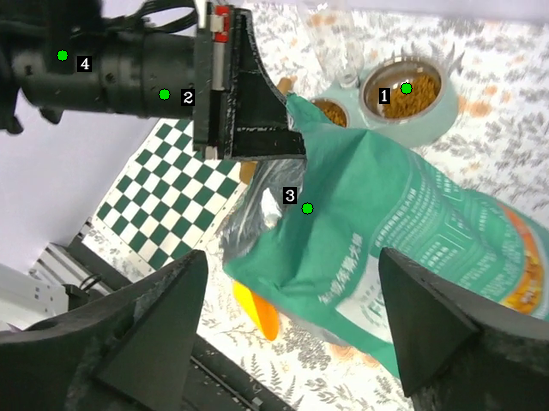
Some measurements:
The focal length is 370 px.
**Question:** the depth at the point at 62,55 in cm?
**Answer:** Approximately 22.1 cm

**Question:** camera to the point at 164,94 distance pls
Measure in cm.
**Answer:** Approximately 24.3 cm

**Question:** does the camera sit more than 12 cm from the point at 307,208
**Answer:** Yep

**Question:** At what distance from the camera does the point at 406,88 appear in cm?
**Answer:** Approximately 60.9 cm

